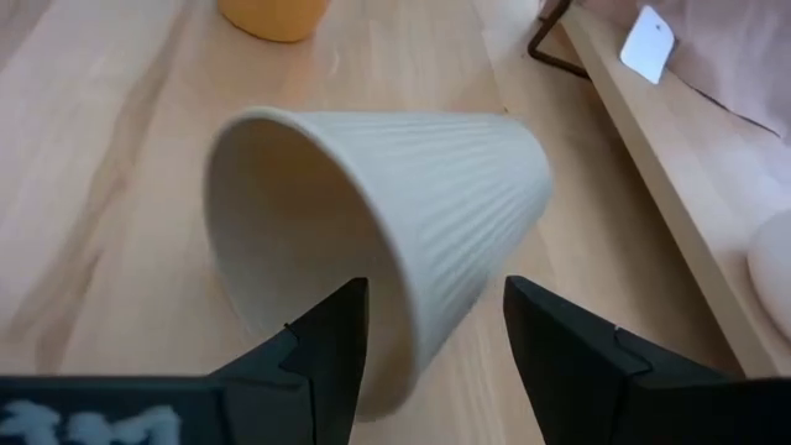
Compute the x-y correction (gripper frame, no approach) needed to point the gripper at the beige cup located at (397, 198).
1.0 centimeters left, 3.3 centimeters up
